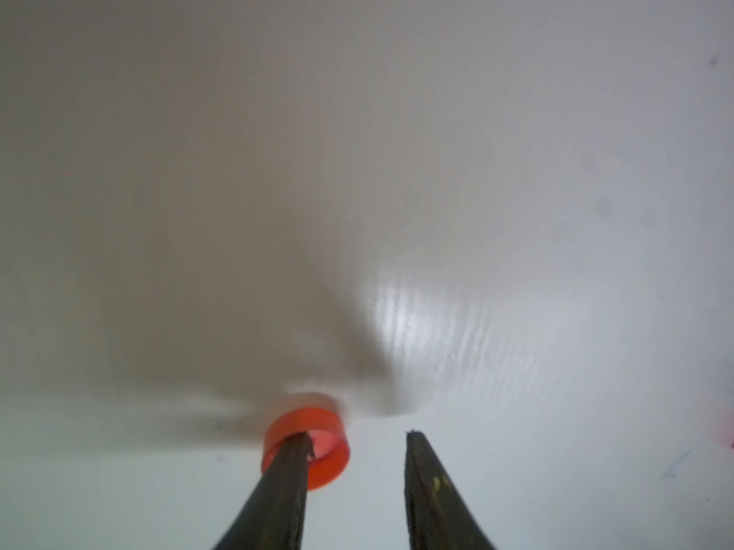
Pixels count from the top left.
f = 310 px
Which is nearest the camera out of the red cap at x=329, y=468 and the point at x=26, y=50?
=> The point at x=26, y=50 sits closer.
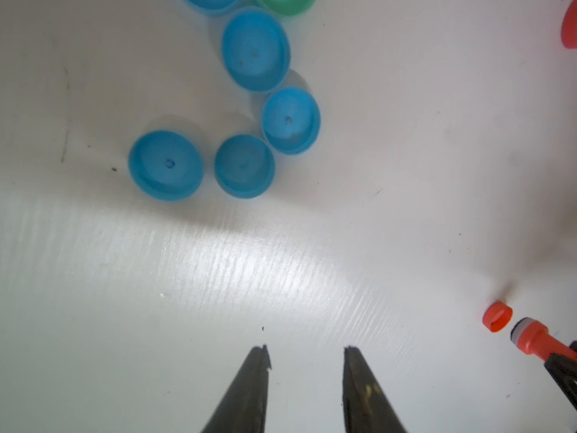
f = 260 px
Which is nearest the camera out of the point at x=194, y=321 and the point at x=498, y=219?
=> The point at x=194, y=321 sits closer.
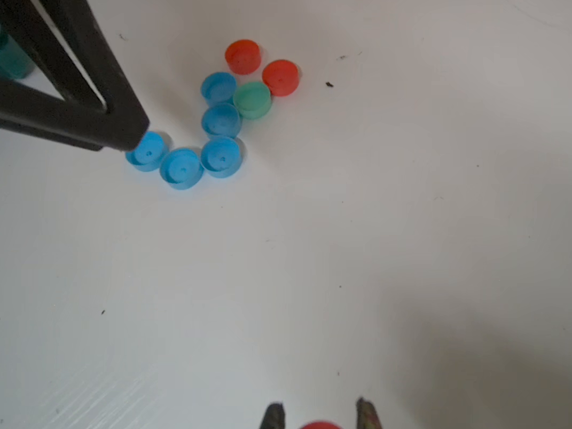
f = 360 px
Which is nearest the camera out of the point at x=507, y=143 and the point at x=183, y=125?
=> The point at x=507, y=143 sits closer.
